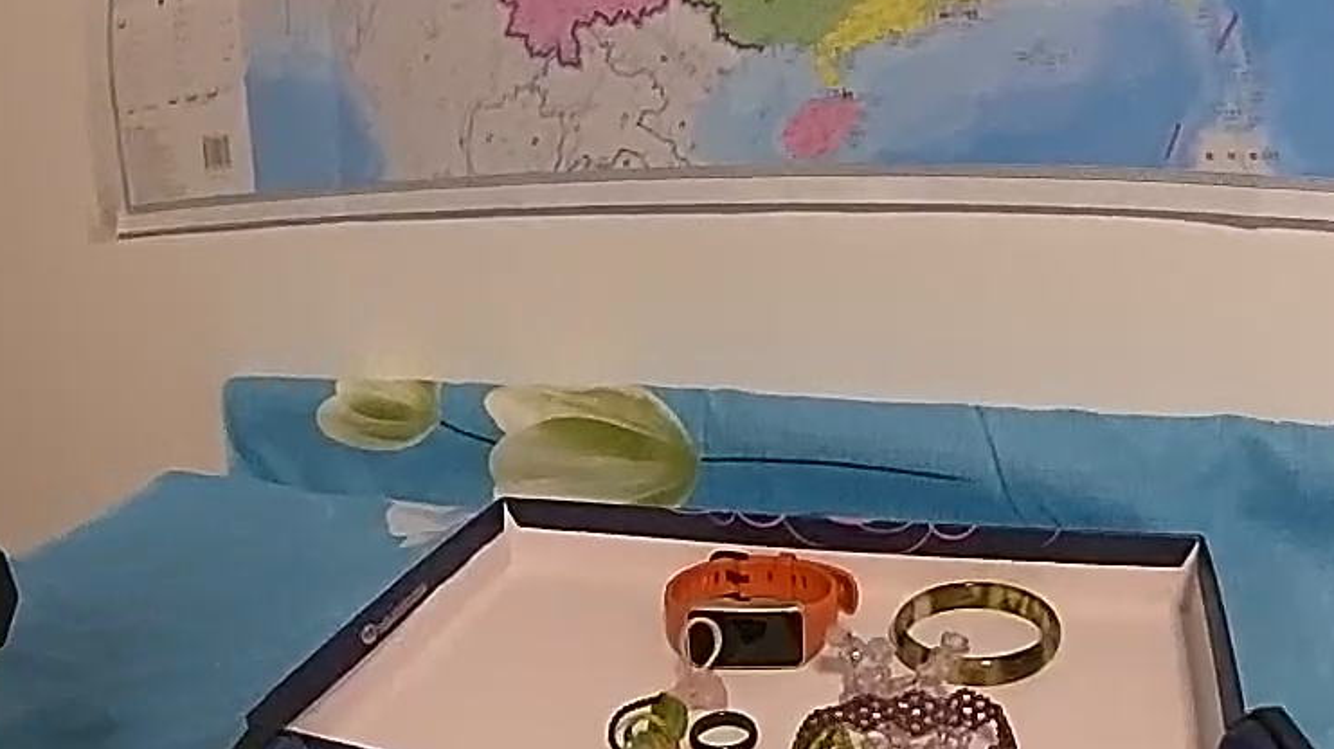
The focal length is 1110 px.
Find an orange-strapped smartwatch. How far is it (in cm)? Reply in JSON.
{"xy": [717, 622], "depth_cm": 38.8}
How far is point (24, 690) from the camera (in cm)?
38.0
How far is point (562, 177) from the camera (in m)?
0.553
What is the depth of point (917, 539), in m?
0.433
